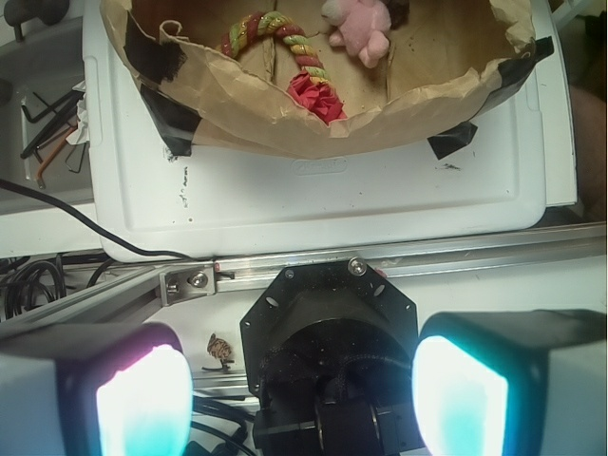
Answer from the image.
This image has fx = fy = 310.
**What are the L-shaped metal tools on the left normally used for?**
Turning hex socket screws

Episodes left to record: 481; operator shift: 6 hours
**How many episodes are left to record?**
There are 481 episodes left to record.

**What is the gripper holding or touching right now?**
Nothing that can be seen

**farther from camera: the red paper located at <319, 95> or the surface at <34, 225>?**
surface at <34, 225>

**the depth at the surface at <424, 296>? I need it in inches. Round it.**
11

**Does the white tray located at <313, 199> fall at a range of less than 5 in from the camera? Return a boolean.**
false

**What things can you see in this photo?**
There is a brown paper bag with a pink soft toy and a braided rope in it, a white plastic surface, some hex keys, black cables, metal rails and a black mount.

